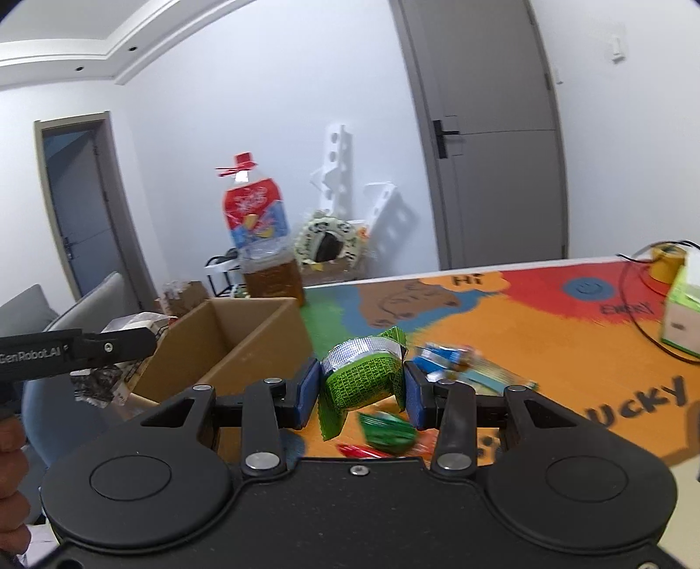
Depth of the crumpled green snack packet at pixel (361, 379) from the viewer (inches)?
4.8 in
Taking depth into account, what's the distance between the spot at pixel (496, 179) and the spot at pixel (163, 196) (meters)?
2.488 m
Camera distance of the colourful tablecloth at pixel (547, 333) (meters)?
0.363 m
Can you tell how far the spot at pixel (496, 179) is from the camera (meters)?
1.733 m
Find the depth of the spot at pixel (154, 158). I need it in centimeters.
214.5 cm
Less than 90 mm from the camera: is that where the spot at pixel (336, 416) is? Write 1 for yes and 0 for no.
0
